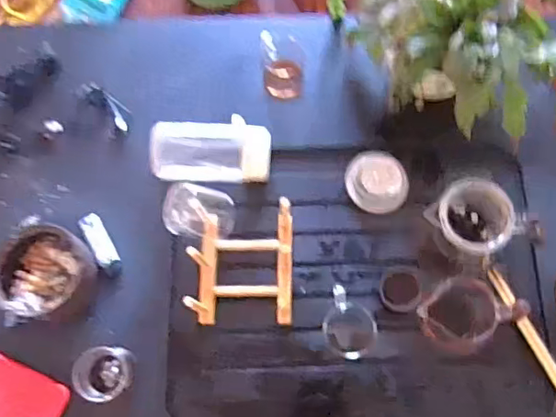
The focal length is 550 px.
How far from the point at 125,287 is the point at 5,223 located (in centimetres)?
18.9

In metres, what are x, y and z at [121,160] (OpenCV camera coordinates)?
(-0.215, -0.067, 0.778)

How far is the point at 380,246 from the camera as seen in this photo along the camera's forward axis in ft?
2.319

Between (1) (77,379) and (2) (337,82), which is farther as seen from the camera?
(2) (337,82)

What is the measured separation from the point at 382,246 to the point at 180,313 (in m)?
0.272

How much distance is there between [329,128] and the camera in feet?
2.527

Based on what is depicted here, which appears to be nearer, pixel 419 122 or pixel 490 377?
pixel 490 377

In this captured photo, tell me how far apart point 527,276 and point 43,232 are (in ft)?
1.972

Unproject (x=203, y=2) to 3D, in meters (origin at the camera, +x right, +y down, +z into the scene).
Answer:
(-0.192, -0.535, 1.451)

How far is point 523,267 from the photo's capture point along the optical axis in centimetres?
68.9

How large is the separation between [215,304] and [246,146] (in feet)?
0.663

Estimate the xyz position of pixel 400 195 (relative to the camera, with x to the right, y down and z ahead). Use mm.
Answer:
(161, -18, 719)

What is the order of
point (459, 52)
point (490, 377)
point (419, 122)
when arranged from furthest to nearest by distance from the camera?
point (419, 122) > point (490, 377) > point (459, 52)

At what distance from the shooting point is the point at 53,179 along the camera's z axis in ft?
2.542

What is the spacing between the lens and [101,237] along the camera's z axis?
726mm

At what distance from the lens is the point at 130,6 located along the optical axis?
1.518 metres

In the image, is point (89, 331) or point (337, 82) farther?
point (337, 82)

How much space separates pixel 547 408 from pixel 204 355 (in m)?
0.421

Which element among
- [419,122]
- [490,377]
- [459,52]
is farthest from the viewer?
[419,122]

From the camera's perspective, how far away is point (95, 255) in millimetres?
709

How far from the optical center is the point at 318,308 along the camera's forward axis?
704 millimetres

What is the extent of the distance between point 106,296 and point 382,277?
34.7 cm

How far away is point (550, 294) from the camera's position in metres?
0.682
